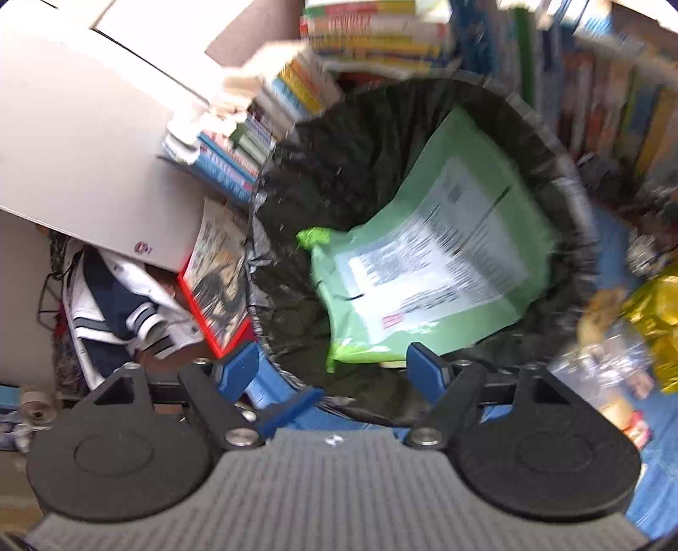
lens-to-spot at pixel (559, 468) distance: 38 mm
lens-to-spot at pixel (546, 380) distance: 72 mm
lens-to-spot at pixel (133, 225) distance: 532 mm
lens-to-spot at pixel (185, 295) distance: 608 mm
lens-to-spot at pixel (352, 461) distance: 48 mm
